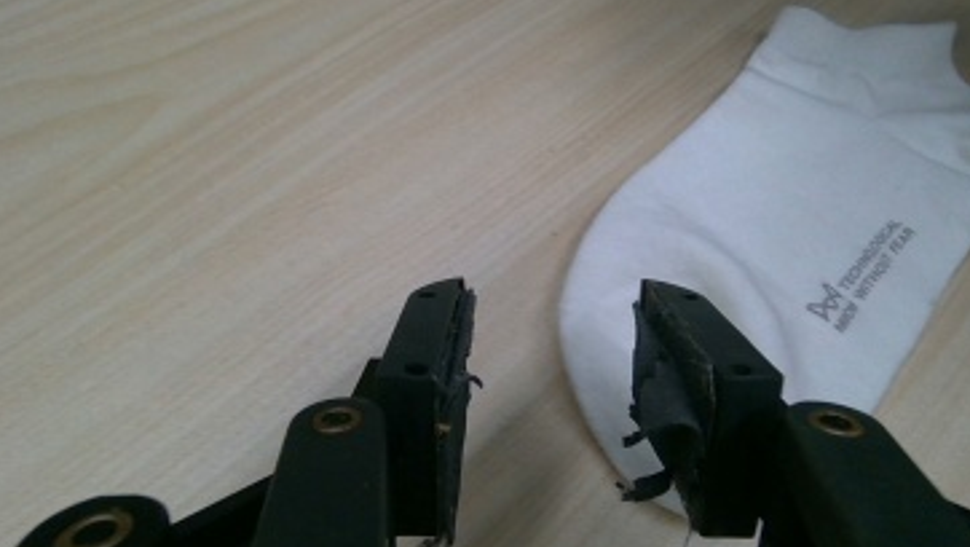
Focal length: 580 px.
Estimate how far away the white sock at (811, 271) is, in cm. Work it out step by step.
Real size ≈ 8.1 cm
Endpoints: (673, 143), (903, 356)
Size in pixels = √((903 - 673)² + (356 - 143)²) = 313 px
Distance from the camera = focal length × real size / size in pixels = 580 × 8.1 / 313 = 15.0 cm
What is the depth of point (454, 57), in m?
0.180
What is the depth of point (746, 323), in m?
0.138
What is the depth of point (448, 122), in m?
0.167
